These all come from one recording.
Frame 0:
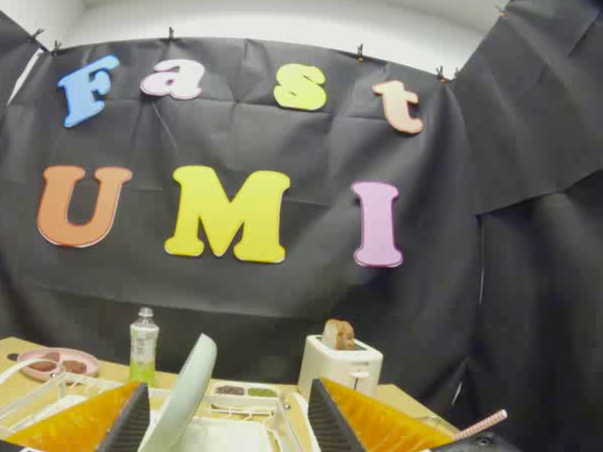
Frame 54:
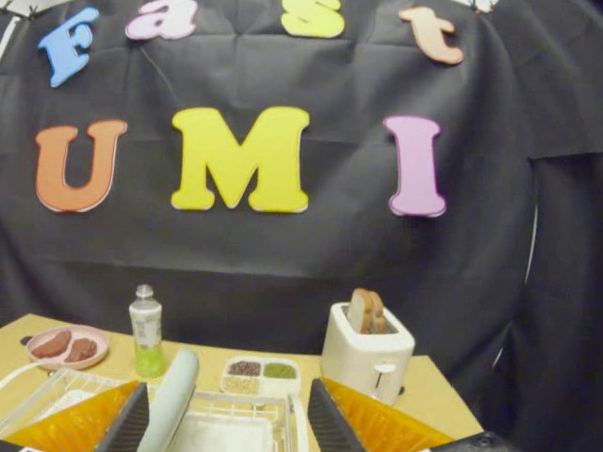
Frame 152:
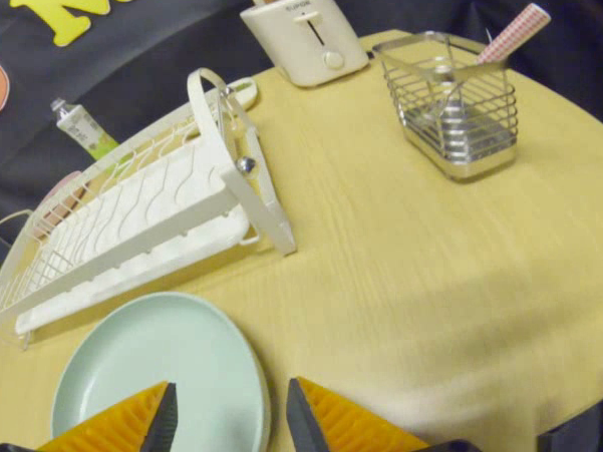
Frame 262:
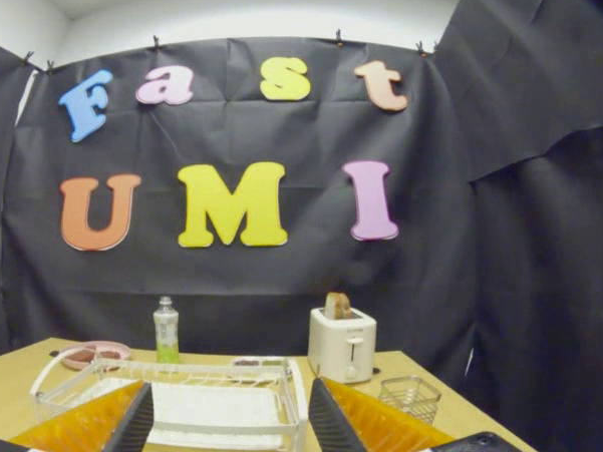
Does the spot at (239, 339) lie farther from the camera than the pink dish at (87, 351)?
Yes

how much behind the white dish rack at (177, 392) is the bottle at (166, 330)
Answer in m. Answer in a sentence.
Relative to the camera, the bottle at (166, 330) is deeper than the white dish rack at (177, 392) by 0.161 m.

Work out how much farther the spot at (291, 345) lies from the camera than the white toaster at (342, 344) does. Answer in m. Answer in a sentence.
The spot at (291, 345) is more remote from the camera than the white toaster at (342, 344) by 0.310 m.

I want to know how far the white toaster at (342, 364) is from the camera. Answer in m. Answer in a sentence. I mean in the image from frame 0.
Along the camera's viewing axis, the white toaster at (342, 364) is 0.561 m out.

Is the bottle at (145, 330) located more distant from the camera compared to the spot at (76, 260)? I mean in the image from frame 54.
No

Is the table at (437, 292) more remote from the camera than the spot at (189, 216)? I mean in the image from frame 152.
No

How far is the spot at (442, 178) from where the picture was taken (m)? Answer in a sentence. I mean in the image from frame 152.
In camera coordinates, the spot at (442, 178) has a depth of 0.224 m.

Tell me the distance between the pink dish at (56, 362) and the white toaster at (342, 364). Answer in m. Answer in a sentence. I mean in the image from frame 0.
The vector from the pink dish at (56, 362) to the white toaster at (342, 364) has a length of 0.646 m.

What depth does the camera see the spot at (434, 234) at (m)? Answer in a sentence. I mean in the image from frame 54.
The photo places the spot at (434, 234) at a depth of 0.849 m.

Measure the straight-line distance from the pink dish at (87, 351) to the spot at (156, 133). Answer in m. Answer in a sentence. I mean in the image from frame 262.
Taking depth into account, the pink dish at (87, 351) and the spot at (156, 133) are 0.856 m apart.

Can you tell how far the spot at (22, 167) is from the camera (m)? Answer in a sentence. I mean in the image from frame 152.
The distance from the camera to the spot at (22, 167) is 0.700 m.

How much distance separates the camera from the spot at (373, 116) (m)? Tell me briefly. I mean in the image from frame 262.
The spot at (373, 116) is at a depth of 1.169 m.

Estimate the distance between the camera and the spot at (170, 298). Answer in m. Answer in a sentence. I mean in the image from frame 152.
The spot at (170, 298) has a depth from the camera of 0.206 m.

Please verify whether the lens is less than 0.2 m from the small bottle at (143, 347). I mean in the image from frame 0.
No

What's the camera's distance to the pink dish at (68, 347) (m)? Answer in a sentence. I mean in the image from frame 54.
The pink dish at (68, 347) has a depth from the camera of 0.541 m.

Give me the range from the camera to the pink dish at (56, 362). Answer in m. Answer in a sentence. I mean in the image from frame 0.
The estimated depth of the pink dish at (56, 362) from the camera is 0.520 m.

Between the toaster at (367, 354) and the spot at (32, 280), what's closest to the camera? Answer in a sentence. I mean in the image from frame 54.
In the comparison between the toaster at (367, 354) and the spot at (32, 280), the closer to the camera is the toaster at (367, 354).

